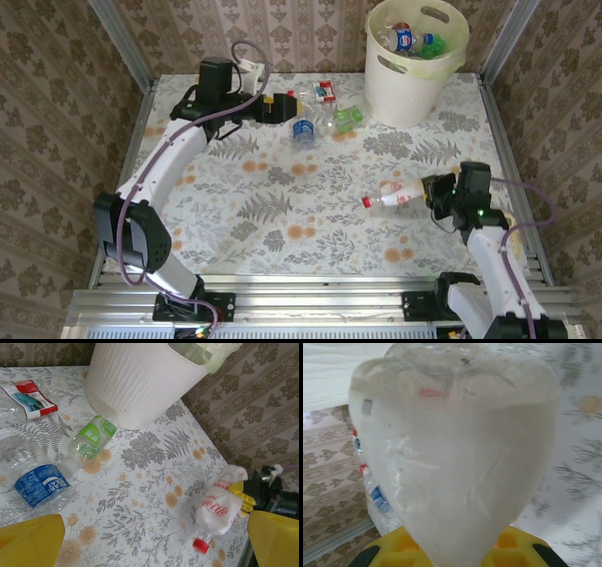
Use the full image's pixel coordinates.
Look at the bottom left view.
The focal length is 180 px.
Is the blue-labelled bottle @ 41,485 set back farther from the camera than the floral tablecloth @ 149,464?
Nope
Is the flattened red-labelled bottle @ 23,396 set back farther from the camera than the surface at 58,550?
Yep
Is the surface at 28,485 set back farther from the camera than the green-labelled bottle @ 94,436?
Nope
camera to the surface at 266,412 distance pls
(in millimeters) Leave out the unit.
624
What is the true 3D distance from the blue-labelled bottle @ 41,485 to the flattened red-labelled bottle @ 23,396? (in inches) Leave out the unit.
7.3
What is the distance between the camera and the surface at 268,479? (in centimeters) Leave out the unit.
43.1
